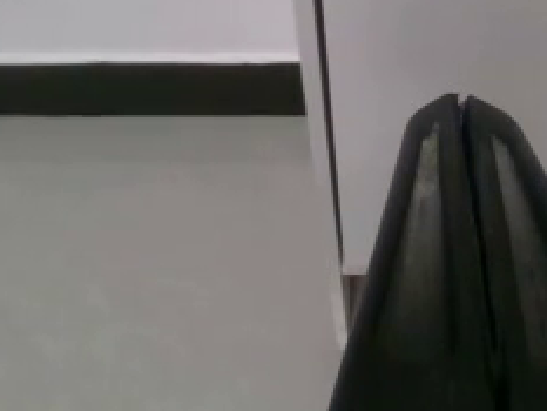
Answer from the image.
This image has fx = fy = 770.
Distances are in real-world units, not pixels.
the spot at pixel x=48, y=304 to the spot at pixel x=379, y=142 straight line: 441mm
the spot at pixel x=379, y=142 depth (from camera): 437mm
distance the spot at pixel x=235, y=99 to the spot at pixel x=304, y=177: 116mm
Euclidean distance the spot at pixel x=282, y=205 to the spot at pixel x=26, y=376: 278mm
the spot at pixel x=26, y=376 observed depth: 729mm
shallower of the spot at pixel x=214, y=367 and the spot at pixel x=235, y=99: The spot at pixel x=214, y=367
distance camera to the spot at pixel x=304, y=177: 791mm
